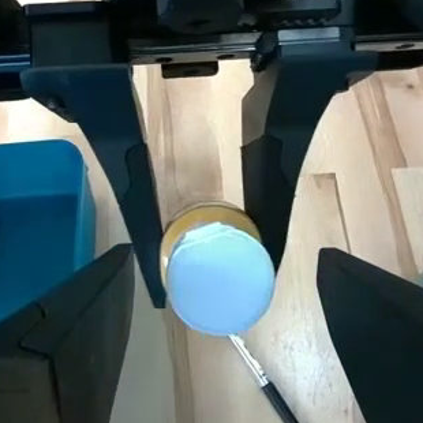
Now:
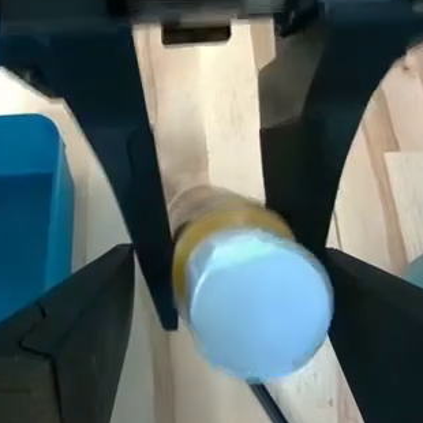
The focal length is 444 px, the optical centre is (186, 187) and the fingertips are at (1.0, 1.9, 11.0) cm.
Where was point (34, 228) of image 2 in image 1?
[59, 246]
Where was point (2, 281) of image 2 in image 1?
[29, 297]
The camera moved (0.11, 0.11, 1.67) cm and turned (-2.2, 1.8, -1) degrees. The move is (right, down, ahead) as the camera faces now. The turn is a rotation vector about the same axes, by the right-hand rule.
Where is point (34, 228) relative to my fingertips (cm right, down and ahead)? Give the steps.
Match in image 1: (59, 246)
Lens distortion: small
Without the rotation = (59, 246) rotated by (2.2, -1.8, 1) degrees = (43, 227)
Shift in x = 43 - 34 = 9 px, too small to triangulate
Depth by eye ~ 31.1 cm
Right of the camera = (x - centre x) * depth / focal length = (34 - 186) * 31.1 / 444 = -10.6 cm
Down from the camera = (y - centre y) * depth / focal length = (228 - 187) * 31.1 / 444 = 2.9 cm
Offset = (right, down, depth) - fingertips = (-10.6, 2.9, 31.1) - (1.0, 1.9, 11.0) = (-11.6, 1.0, 20.1) cm
If I closed now, would that point be between the fingertips? no
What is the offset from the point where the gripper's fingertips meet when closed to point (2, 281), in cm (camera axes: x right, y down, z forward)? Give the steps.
Match in image 1: (29, 297)
Lens distortion: small
Without the rotation = (29, 297) rotated by (2.2, -1.8, 1) degrees = (13, 277)
Shift in x = 13 - 2 = 11 px
Pixels from centre = 13 - 186 = -173 px
Depth = (focal length * move right - pixels from centre * move ahead) / shift = (444 * 0.11 - (-173) * 1.67) / 11 = (48.84 - (-288.91)) / 11 = 337.75 / 11 = 30.7 cm
Right of the camera ~ -12.9 cm
Down from the camera ~ 6.6 cm
Offset = (right, down, depth) - fingertips = (-12.9, 6.6, 30.7) - (1.0, 1.9, 11.0) = (-13.9, 4.7, 19.7) cm
If I closed now, would that point be between the fingertips? no
